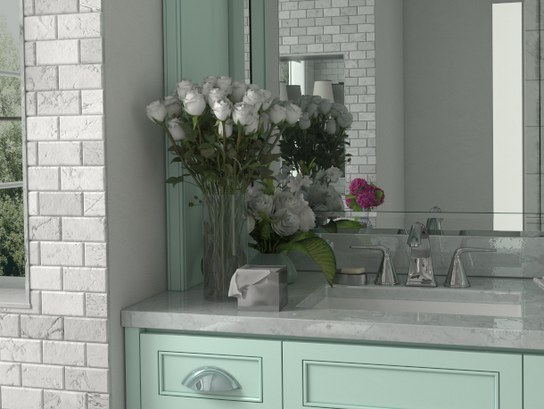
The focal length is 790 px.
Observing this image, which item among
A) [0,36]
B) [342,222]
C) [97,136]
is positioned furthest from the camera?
[342,222]

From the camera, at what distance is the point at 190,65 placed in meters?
2.47

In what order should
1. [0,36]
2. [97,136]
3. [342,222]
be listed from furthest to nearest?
[342,222] > [0,36] > [97,136]

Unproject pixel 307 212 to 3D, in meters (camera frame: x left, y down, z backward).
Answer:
(-0.11, 0.02, -2.52)

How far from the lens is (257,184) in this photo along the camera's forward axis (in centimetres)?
281

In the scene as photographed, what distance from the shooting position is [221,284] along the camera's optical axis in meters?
2.26

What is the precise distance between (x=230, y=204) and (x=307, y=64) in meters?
0.72

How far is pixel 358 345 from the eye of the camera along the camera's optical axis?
2008 millimetres

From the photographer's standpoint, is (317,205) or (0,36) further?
(317,205)

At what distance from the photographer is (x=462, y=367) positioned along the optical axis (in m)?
1.93

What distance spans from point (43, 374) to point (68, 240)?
14.7 inches

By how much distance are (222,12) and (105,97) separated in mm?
790

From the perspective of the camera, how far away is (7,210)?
240cm

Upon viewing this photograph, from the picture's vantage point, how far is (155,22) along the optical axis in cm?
236

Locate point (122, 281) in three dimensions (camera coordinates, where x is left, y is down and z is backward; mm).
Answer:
(408, 210, -2197)

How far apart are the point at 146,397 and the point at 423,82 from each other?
4.33ft

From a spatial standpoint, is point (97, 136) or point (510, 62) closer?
point (97, 136)

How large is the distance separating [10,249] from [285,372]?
0.94 meters

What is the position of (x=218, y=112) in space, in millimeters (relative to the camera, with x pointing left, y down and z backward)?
(143, -243, -2094)

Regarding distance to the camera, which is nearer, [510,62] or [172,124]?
[172,124]

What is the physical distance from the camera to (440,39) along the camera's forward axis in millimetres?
2573

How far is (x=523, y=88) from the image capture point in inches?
98.7

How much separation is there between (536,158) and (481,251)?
38cm
